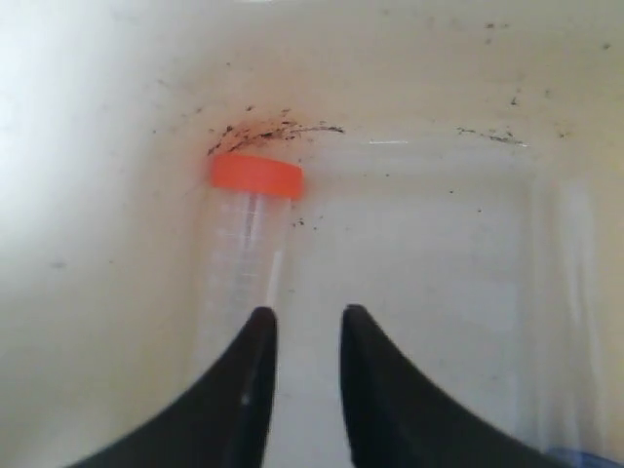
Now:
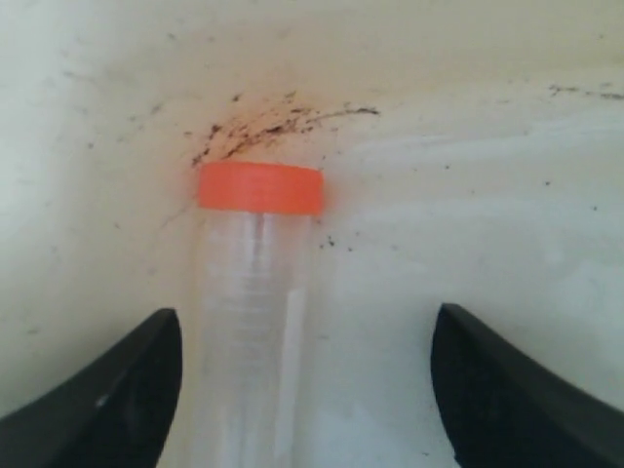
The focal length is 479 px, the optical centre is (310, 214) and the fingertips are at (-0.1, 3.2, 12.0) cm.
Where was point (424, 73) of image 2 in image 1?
[375, 110]
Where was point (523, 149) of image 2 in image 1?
[438, 167]
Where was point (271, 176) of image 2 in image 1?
[266, 168]
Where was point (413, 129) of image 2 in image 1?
[366, 145]
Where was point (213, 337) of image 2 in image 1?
[215, 282]
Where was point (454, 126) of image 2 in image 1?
[394, 147]
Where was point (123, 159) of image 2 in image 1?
[169, 144]
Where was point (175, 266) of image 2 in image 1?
[188, 228]
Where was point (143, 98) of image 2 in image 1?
[193, 101]
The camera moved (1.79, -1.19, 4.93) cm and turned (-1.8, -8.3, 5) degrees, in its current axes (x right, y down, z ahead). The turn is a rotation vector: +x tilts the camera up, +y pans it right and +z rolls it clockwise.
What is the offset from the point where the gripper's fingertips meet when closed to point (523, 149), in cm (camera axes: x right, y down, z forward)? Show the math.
Same point in image 1: (438, 167)
Lens distortion: small
Without the rotation = (438, 167) rotated by (1.8, 8.3, -5) degrees = (511, 134)
Shift in y = 134 - 149 = -15 px
Pixels from centre = 134 - 214 = -80 px
Depth = (focal length × move down - pixels from centre × move ahead) / shift = (479 × (-1.19) - (-80) × 4.93) / (-15) = (-570.01 - (-394.4)) / (-15) = -175.61 / (-15) = 11.7 cm
Right of the camera = (x - centre x) × depth / focal length = (523 - 310) × 11.7 / 479 = 5.2 cm
Down from the camera = (y - centre y) × depth / focal length = (149 - 214) × 11.7 / 479 = -1.6 cm
From the fingertips = (right, down, depth) - fingertips = (5.2, -1.6, 11.7) - (-0.1, 3.2, 12.0) = (5.3, -4.8, -0.3) cm
Would the fingertips close on that exact spot? no
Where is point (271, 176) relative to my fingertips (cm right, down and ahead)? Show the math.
Same point in image 1: (266, 168)
Lens distortion: small
Without the rotation = (266, 168) rotated by (1.8, 8.3, -5) degrees = (331, 154)
Shift in x = 331 - 271 = 60 px
Pixels from centre = 331 - 310 = 21 px
Depth = (focal length × move right - pixels from centre × move ahead) / shift = (479 × 1.79 - 21 × 4.93) / 60 = (857.41 - 103.53) / 60 = 753.88 / 60 = 12.6 cm
Right of the camera = (x - centre x) × depth / focal length = (271 - 310) × 12.6 / 479 = -1.0 cm
Down from the camera = (y - centre y) × depth / focal length = (176 - 214) × 12.6 / 479 = -1.0 cm
From the fingertips = (right, down, depth) - fingertips = (-1.0, -1.0, 12.6) - (-0.1, 3.2, 12.0) = (-0.9, -4.2, 0.6) cm
Would the fingertips close on that exact spot? no
